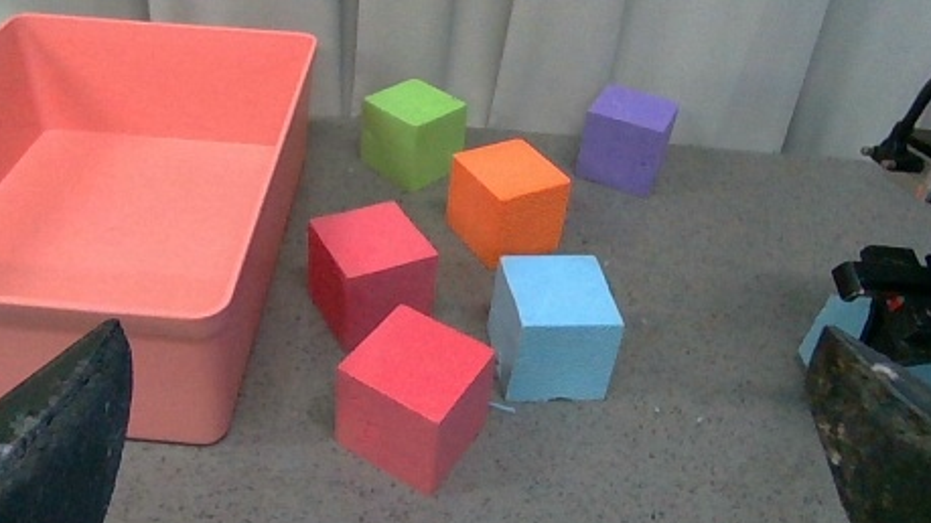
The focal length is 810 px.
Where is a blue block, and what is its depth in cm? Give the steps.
Position in the image: (554, 315)
Edges: (556, 256), (556, 398)
Span in the image = 398 - 256 = 142 px
True span ≈ 8.1 cm
Distance = focal length * true span / span in the image = 810 * 8.1 / 142 = 46.2 cm
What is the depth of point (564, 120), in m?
0.725
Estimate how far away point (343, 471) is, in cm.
41.5
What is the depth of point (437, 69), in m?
0.716
